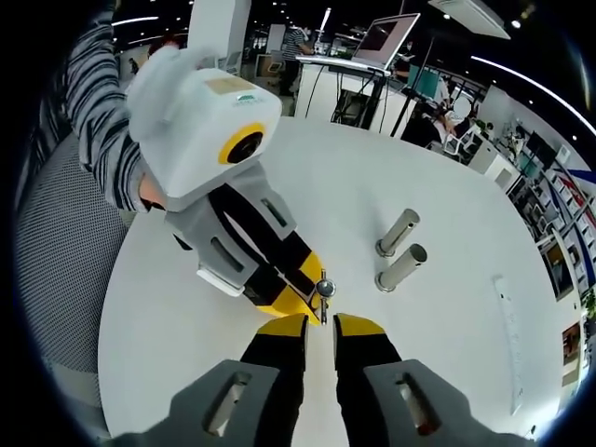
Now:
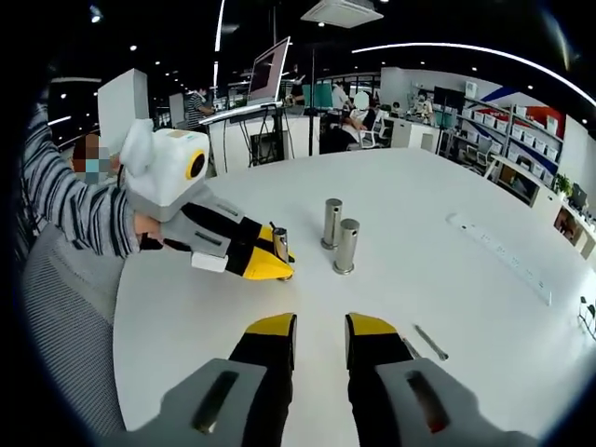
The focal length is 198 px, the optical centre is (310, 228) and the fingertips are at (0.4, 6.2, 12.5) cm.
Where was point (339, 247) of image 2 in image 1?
[394, 265]
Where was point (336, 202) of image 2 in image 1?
[414, 216]
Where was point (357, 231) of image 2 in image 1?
[421, 263]
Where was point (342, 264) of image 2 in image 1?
[386, 280]
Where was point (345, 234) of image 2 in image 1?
[408, 259]
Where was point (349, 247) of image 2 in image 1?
[404, 272]
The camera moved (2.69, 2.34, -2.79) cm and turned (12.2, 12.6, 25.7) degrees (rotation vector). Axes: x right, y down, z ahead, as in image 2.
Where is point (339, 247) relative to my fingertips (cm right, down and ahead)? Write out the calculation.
Match in image 1: (394, 265)
Lens distortion: small
Corrected for the turn = (394, 265) rotated by (-12.2, -12.6, -25.7) degrees = (366, 275)
Parallax in y = 275 - 247 = 28 px
Pixels from centre = 275 - 228 = 47 px
Depth = (focal length · move down - pixels from centre · move ahead) / parallax = (198 · 2.34 - 47 · (-2.79)) / 28 = (463.32 - (-131.13)) / 28 = 594.45 / 28 = 21.2 cm
Right of the camera = (x - centre x) · depth / focal length = (339 - 310) · 21.2 / 198 = 3.1 cm
Down from the camera = (y - centre y) · depth / focal length = (247 - 228) · 21.2 / 198 = 2.0 cm
Offset = (right, down, depth) - fingertips = (3.1, 2.0, 21.2) - (0.4, 6.2, 12.5) = (2.7, -4.2, 8.7) cm
Between the fingers? no
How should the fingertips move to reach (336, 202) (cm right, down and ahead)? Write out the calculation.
Match in image 1: (414, 216)
Lens distortion: too large to triangulate
Depth by eye ≈ 23.0 cm
Right of the camera = (x - centre x) · depth / focal length = (336 - 310) · 23.0 / 198 = 3.0 cm
Down from the camera = (y - centre y) · depth / focal length = (202 - 228) · 23.0 / 198 = -3.0 cm
Offset = (right, down, depth) - fingertips = (3.0, -3.0, 23.0) - (0.4, 6.2, 12.5) = (2.6, -9.2, 10.5) cm
Between the fingers? no
